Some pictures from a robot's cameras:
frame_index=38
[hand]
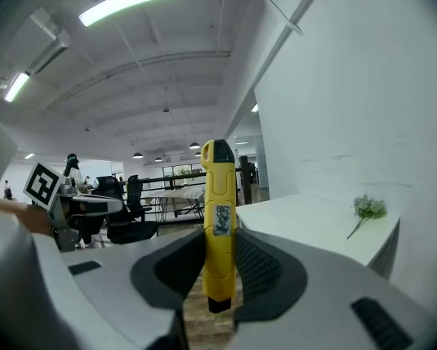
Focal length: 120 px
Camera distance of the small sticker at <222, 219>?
0.10 m.
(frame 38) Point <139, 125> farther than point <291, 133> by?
Point <139, 125> sits 4.24 m further back.
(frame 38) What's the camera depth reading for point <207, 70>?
Looks like 2.72 m.
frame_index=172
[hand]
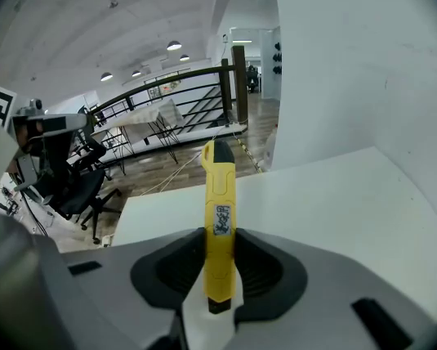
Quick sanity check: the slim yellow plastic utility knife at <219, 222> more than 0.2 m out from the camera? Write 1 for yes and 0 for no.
0
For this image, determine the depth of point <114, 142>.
I'd say 2.07 m.
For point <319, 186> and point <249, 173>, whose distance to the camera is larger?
Point <249, 173> is further away.
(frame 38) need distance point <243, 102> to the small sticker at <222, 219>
Looks like 2.35 m.
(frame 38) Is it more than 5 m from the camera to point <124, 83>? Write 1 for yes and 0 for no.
0
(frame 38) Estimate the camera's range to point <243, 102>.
Looks like 1.98 m.
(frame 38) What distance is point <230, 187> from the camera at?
0.11 m.
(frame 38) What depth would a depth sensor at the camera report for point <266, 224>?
Its depth is about 0.61 m.
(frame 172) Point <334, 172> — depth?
Depth: 0.18 m.
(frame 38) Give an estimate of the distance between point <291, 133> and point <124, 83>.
4.26 m
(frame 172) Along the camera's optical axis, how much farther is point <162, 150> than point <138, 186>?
Approximately 0.57 m.
